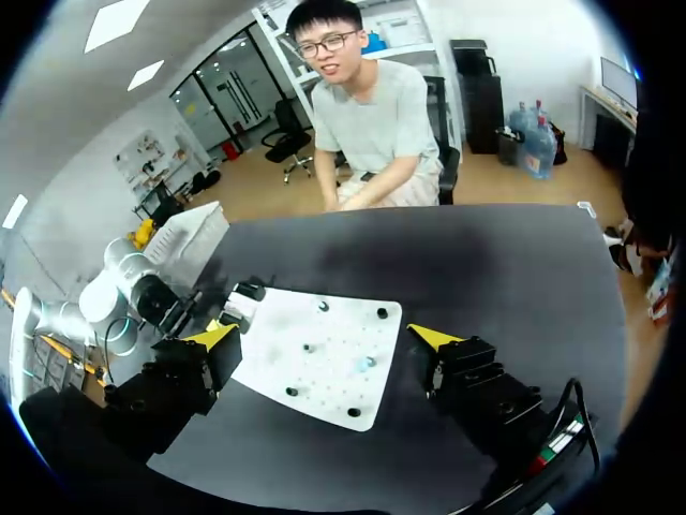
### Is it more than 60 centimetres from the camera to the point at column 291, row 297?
No.

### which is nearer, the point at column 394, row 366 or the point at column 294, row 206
The point at column 394, row 366.

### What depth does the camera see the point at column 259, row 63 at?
264.1 centimetres.

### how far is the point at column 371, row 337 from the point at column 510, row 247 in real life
23.1 centimetres.

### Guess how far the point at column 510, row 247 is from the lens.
24.6 centimetres.

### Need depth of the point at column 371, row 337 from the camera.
24.9 centimetres.

